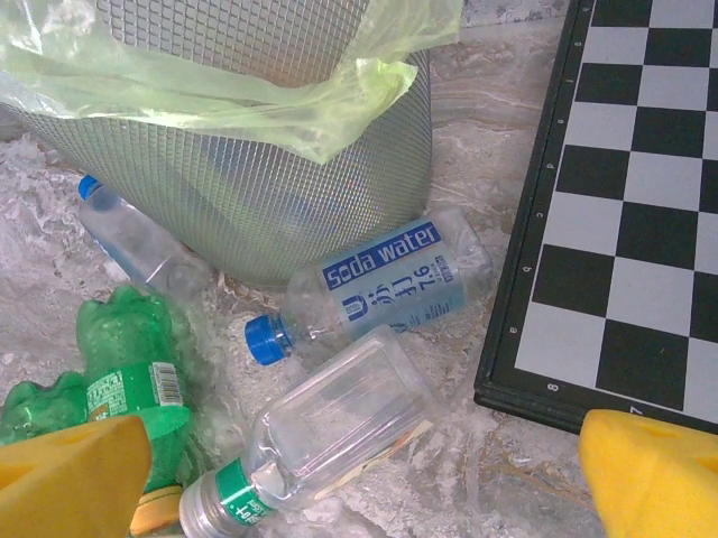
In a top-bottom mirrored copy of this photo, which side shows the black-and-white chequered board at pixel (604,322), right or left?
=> right
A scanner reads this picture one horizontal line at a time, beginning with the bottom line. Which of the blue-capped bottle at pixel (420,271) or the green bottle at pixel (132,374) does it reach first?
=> the green bottle
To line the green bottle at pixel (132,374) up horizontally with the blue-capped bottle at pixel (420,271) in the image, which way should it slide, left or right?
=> right
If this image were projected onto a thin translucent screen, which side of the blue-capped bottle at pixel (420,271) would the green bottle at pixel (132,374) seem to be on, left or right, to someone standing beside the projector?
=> left
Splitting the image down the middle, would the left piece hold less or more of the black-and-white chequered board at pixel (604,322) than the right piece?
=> less
